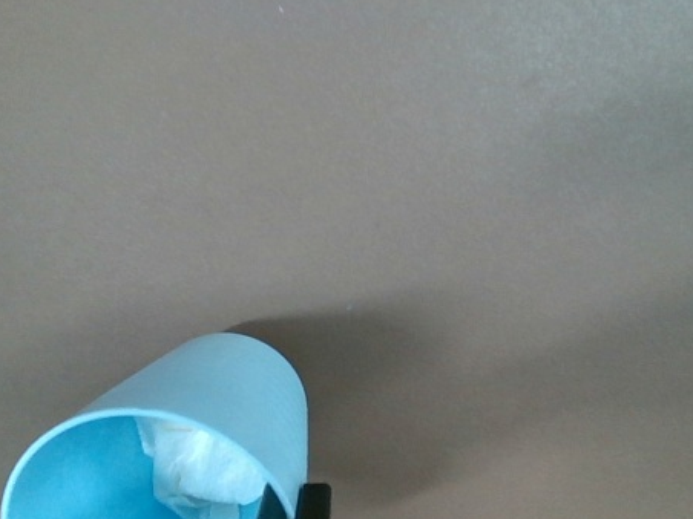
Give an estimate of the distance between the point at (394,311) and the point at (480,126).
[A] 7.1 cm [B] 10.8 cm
[A]
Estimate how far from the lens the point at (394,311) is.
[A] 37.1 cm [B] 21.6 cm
[B]
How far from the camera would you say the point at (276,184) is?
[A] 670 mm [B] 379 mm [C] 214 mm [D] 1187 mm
[C]
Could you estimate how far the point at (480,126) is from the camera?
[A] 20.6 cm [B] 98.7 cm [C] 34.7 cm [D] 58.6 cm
[A]
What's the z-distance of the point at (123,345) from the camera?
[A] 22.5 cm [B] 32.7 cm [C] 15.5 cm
[A]
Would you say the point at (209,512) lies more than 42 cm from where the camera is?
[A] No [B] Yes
[A]
